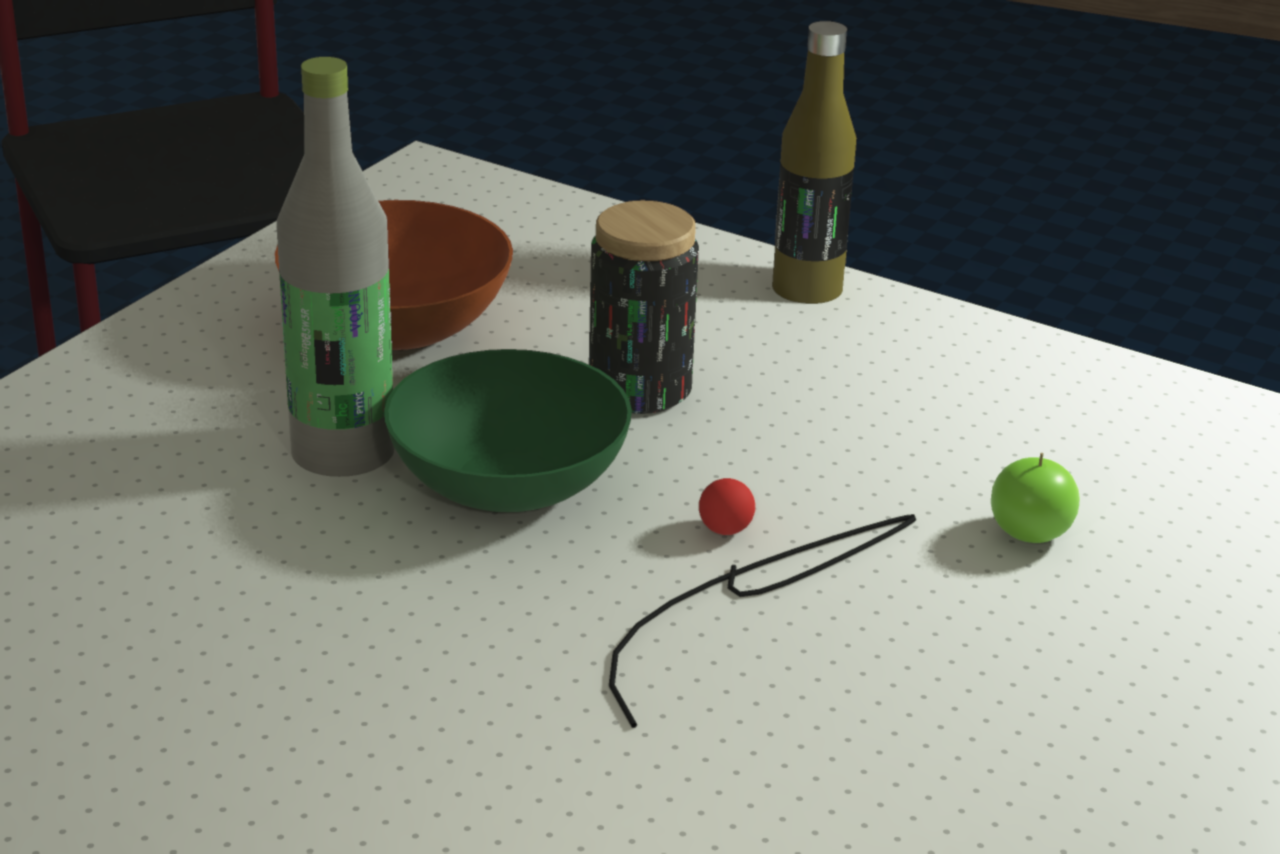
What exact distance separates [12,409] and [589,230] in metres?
0.54

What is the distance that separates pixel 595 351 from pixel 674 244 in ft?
0.37

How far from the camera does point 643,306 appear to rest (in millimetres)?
1610

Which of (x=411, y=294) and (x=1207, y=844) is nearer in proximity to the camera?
(x=1207, y=844)

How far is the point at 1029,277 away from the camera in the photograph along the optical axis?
153.59 inches

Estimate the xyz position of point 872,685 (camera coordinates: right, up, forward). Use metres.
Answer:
(0.148, -0.164, 1.392)

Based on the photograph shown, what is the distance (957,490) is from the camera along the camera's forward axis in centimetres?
158.8

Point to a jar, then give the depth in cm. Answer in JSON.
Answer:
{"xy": [644, 302], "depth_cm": 160.8}

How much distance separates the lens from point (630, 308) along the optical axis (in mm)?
1612

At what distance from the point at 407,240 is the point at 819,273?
343mm

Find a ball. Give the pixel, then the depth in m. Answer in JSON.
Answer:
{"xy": [727, 506], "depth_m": 1.505}

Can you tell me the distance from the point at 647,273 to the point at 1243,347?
2.34m

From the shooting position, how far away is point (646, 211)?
5.355 feet

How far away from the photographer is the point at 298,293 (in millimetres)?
1507

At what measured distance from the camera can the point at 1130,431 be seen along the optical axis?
1665mm

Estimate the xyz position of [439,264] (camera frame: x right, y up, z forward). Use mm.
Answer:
(-166, 135, 1814)

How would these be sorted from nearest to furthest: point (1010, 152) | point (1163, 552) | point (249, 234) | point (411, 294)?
point (1163, 552) → point (411, 294) → point (249, 234) → point (1010, 152)

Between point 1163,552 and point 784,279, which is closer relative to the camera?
point 1163,552

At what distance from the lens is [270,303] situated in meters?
1.80
